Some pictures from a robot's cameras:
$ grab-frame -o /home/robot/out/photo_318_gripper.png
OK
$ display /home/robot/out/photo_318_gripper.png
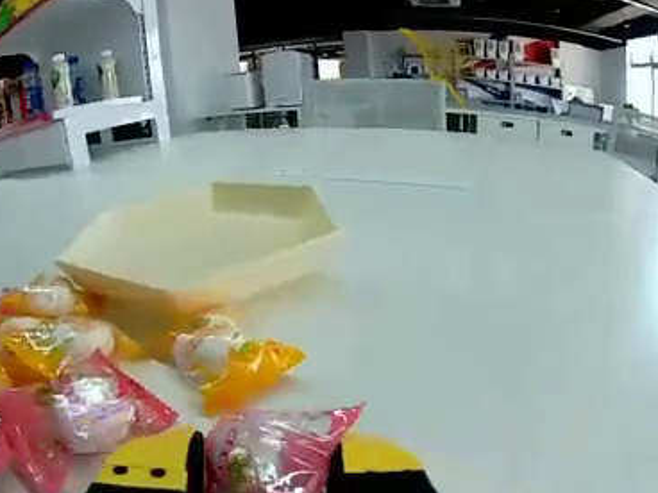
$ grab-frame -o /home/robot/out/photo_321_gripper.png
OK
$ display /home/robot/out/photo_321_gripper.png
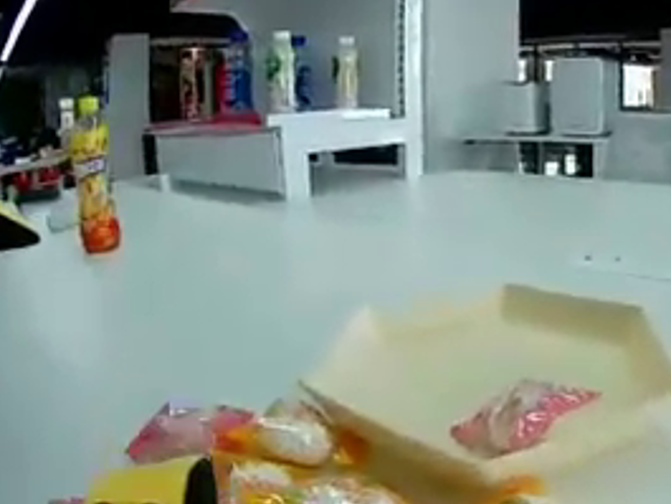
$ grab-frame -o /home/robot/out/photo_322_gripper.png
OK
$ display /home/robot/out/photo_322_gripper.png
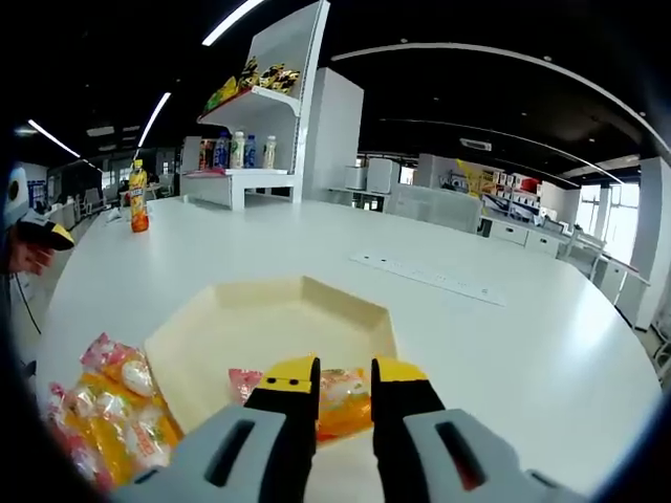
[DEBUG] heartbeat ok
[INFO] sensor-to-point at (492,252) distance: 595 mm.
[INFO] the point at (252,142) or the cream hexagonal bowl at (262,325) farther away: The point at (252,142).
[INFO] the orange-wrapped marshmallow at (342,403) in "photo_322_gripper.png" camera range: 108 mm.
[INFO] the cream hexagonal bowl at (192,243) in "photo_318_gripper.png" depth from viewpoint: 303 mm.
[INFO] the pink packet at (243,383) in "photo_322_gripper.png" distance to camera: 116 mm.
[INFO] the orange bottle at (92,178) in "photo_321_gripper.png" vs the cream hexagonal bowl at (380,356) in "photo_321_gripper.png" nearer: The cream hexagonal bowl.
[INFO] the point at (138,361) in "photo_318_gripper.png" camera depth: 170 mm.
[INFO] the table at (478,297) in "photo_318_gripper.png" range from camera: 228 mm.
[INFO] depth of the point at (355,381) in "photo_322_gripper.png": 127 mm.
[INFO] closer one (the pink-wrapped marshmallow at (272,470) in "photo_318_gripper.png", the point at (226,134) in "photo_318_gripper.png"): The pink-wrapped marshmallow at (272,470) in "photo_318_gripper.png".
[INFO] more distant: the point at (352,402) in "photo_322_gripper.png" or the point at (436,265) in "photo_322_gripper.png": The point at (436,265) in "photo_322_gripper.png".
